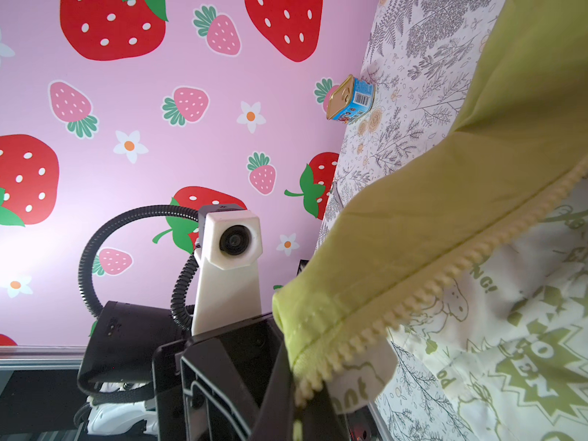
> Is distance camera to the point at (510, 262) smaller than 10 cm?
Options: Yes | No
No
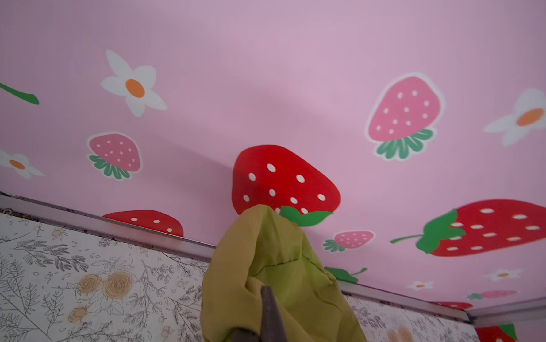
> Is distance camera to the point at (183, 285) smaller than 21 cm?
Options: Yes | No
No
